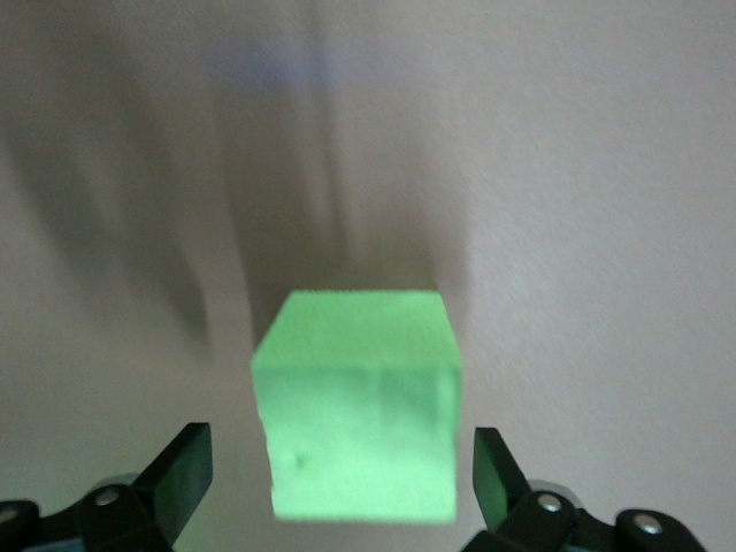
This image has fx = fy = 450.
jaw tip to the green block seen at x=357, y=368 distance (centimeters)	5.3
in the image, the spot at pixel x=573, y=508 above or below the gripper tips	below
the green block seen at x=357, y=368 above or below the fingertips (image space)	above
